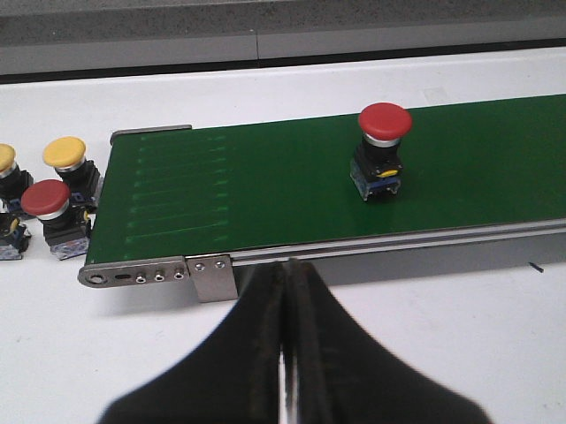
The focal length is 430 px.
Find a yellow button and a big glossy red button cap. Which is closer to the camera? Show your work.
Yellow button: pixel (64, 152), depth ≈ 40.2 cm
Big glossy red button cap: pixel (384, 121), depth ≈ 31.7 cm
Depths: 31.7 < 40.2
Answer: big glossy red button cap
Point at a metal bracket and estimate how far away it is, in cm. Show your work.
Pixel: (210, 273)
Edges: (193, 280), (232, 275)
Apparent size = √((232 - 193)² + (280 - 275)²) = 39 px
Actual size ≈ 3.2 cm
Distance from the camera = focal length × actual size / apparent size = 430 × 3.2 / 39 = 35.3 cm
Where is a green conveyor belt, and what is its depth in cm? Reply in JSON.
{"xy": [226, 189], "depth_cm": 37.6}
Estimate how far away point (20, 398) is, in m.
0.334
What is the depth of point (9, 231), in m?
0.393
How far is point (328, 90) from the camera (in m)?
0.580
